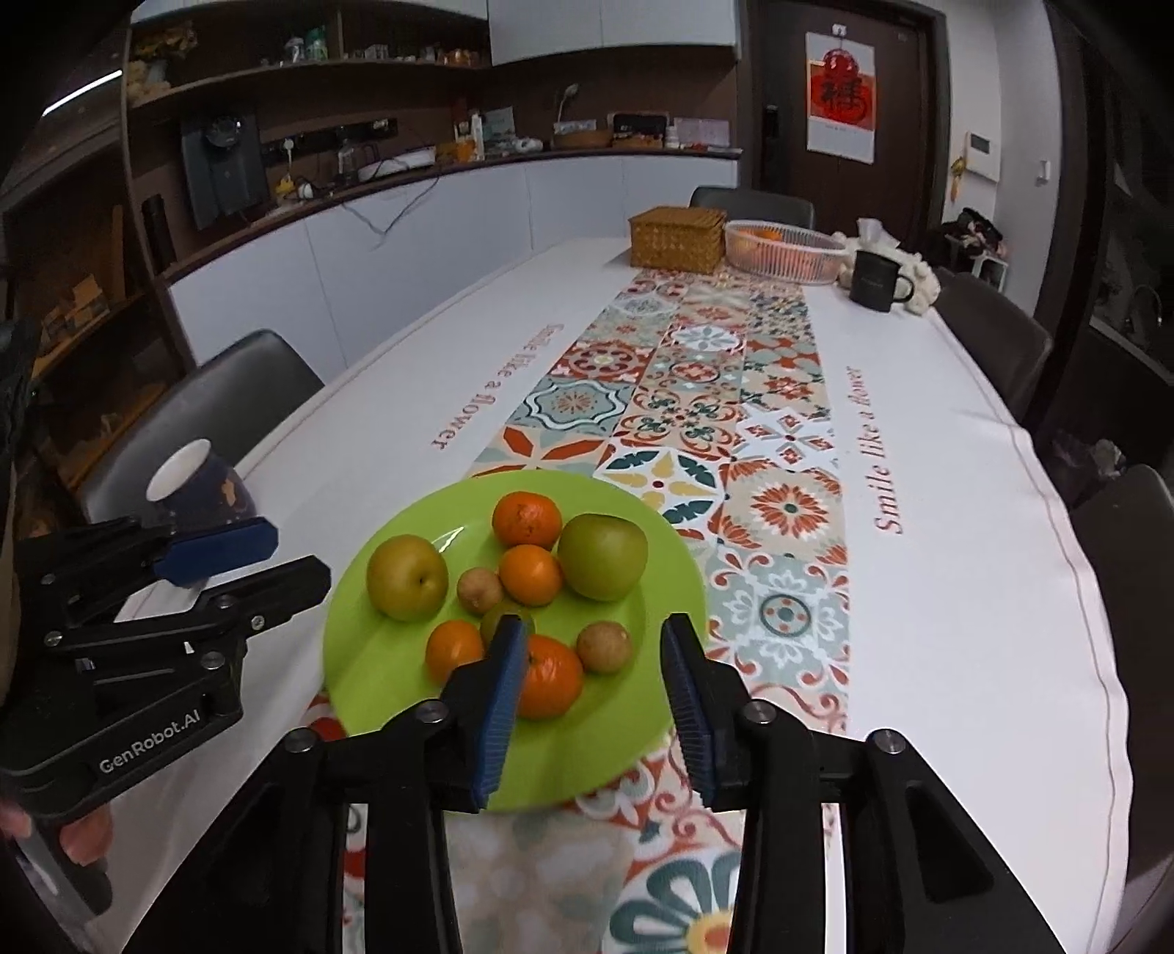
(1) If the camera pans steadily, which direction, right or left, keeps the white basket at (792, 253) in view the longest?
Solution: right
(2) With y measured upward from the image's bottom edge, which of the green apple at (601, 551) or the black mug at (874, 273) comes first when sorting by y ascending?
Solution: the green apple
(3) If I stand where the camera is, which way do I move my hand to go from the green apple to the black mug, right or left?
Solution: right
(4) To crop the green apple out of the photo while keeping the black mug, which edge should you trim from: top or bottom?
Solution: bottom
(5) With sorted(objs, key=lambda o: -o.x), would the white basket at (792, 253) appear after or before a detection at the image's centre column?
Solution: before
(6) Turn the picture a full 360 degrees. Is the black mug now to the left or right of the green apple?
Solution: right
